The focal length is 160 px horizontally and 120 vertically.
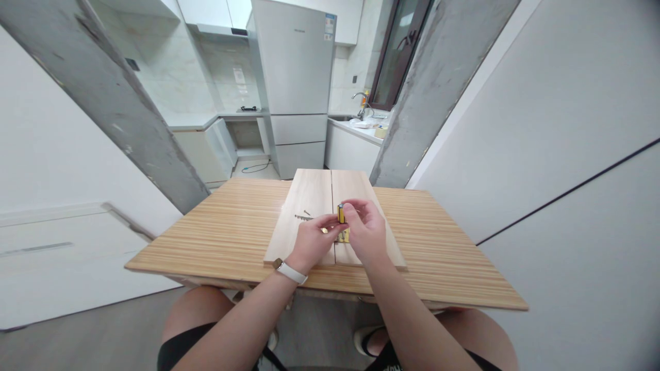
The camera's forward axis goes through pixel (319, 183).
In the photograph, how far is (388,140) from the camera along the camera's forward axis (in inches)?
32.48

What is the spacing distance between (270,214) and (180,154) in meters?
0.460

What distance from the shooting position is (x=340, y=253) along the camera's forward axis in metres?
0.395

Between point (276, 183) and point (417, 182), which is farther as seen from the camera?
point (417, 182)

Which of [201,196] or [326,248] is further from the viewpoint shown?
[201,196]

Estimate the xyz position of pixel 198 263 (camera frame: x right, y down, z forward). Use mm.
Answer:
(-292, 257, 388)

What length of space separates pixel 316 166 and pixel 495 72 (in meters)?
1.539

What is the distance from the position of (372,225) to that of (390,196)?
46.0 centimetres

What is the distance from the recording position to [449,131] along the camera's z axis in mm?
600

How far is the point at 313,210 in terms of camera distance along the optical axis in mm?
531

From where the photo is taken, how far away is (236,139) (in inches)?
96.46

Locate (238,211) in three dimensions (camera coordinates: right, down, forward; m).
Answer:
(-0.262, 0.123, 0.522)

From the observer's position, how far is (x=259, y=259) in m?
0.394

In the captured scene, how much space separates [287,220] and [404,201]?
1.506ft

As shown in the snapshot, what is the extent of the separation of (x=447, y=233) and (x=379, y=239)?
0.393 metres

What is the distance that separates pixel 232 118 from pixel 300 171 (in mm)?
1854

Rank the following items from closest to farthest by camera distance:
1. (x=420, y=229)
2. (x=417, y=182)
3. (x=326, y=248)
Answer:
(x=326, y=248) → (x=420, y=229) → (x=417, y=182)

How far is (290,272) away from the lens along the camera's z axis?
281mm

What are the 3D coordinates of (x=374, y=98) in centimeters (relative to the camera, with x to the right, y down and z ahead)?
(65.8, -133.7, 190.8)

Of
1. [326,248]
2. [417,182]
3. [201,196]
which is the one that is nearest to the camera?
[326,248]

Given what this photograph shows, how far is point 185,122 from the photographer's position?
5.693 ft

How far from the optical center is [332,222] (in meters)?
0.360

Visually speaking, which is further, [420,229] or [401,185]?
[401,185]
